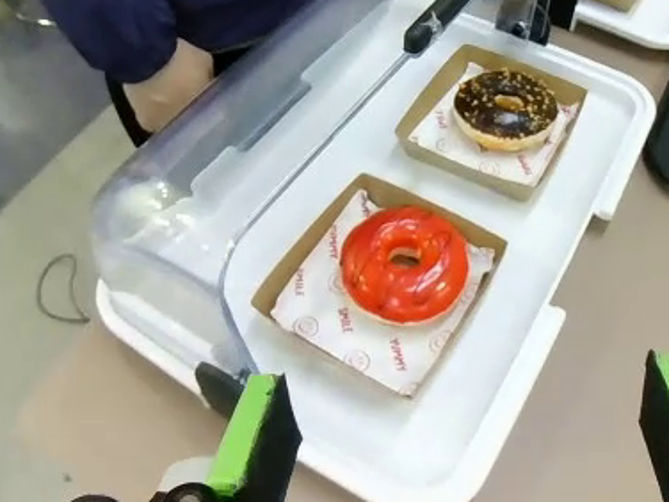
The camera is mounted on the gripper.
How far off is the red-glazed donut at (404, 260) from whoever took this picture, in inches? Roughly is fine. 19
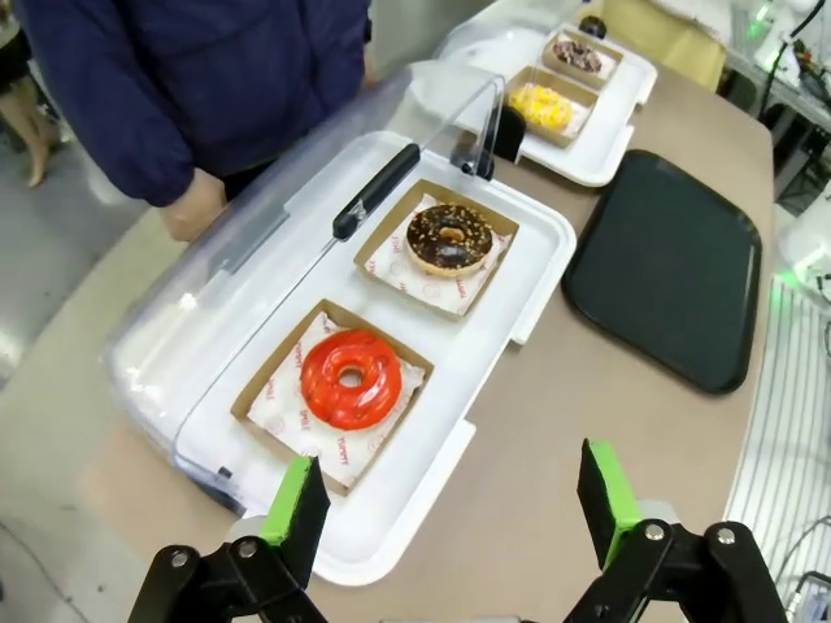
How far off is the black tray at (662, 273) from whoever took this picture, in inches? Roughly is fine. 21
